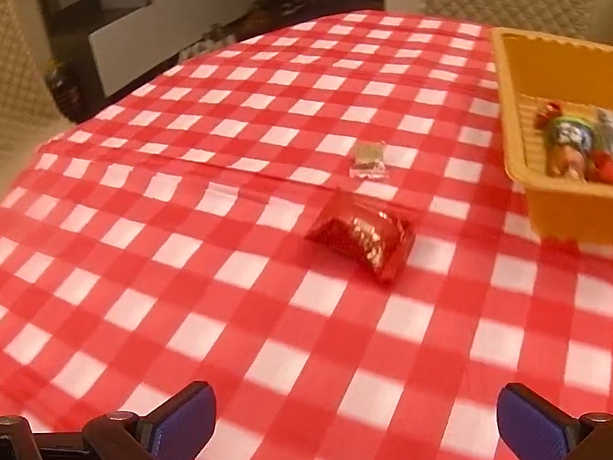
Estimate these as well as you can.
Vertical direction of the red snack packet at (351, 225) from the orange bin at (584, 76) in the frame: down
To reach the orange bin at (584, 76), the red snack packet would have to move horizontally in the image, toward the right.
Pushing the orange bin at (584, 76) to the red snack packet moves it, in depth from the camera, closer
